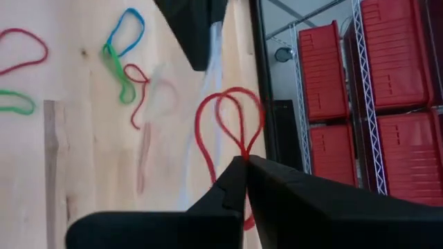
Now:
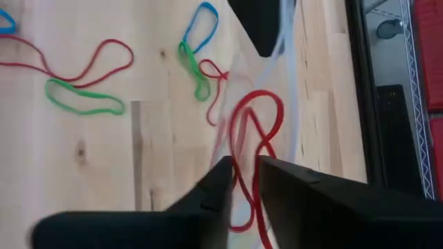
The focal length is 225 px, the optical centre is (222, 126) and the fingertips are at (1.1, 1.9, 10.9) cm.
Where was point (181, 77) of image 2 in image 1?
[104, 79]
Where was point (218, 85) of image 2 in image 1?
[143, 90]
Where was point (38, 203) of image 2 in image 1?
out of view
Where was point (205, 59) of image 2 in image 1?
[130, 63]
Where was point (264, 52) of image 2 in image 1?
[197, 67]
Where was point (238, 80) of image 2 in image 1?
[163, 86]
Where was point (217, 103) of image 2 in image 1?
[142, 107]
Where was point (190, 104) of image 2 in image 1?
[113, 106]
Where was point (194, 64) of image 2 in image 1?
[119, 68]
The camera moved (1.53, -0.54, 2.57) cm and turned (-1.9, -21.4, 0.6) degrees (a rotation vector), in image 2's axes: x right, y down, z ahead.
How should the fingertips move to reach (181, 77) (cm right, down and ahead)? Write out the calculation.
Match in image 1: (104, 79)
Lens distortion: small
Corrected for the turn = (104, 79) rotated by (1.9, 21.4, -0.6) degrees = (196, 77)
Shift in x = 196 - 181 = 15 px
Pixels from centre = 196 - 222 = -26 px
Depth = (focal length · move right - pixels from centre · move ahead) / shift = (225 · 1.53 - (-26) · 2.57) / 15 = (344.25 - (-66.82)) / 15 = 411.07 / 15 = 27.4 cm
Right of the camera = (x - centre x) · depth / focal length = (181 - 222) · 27.4 / 225 = -5.0 cm
Down from the camera = (y - centre y) · depth / focal length = (77 - 126) · 27.4 / 225 = -6.0 cm
Offset = (right, down, depth) - fingertips = (-5.0, -6.0, 27.4) - (1.1, 1.9, 10.9) = (-6.1, -7.9, 16.5) cm
Between the fingers? no
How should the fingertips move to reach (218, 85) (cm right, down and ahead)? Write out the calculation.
Match in image 1: (143, 90)
Lens distortion: small, but the shift is too small to rely on once the turn is undone
Estimated depth ≈ 29.3 cm
Right of the camera = (x - centre x) · depth / focal length = (218 - 222) · 29.3 / 225 = -0.5 cm
Down from the camera = (y - centre y) · depth / focal length = (85 - 126) · 29.3 / 225 = -5.3 cm
Offset = (right, down, depth) - fingertips = (-0.5, -5.3, 29.3) - (1.1, 1.9, 10.9) = (-1.6, -7.2, 18.4) cm
Between the fingers? no
